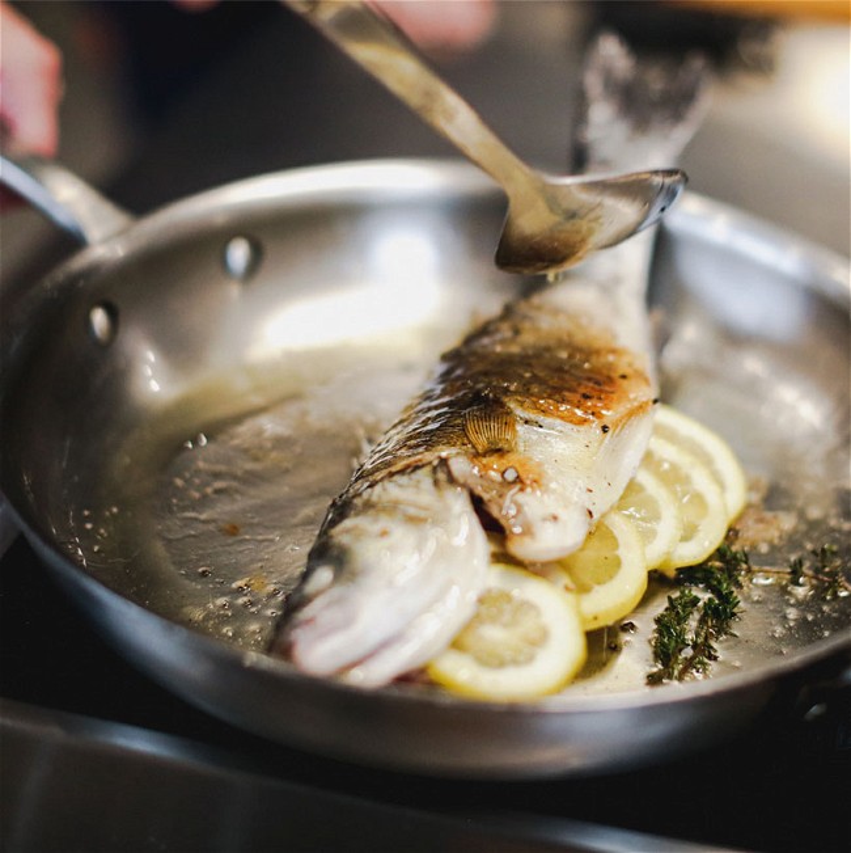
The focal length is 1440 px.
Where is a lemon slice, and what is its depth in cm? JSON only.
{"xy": [515, 641], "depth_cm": 49.7}
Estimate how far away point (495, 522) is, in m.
0.538
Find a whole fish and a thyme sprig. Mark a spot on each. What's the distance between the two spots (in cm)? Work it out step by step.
Whole fish: at (498, 435), depth ≈ 55.6 cm
Thyme sprig: at (698, 616), depth ≈ 55.1 cm
Offset in the image plane ≈ 10.3 cm
Depth offset = 55.6 − 55.1 = 0.5 cm
Total distance = √(offset in the image plane² + depth offset²) = √(10.3² + 0.5²) = 10.3 cm
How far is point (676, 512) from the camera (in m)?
0.573
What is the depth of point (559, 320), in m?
0.649
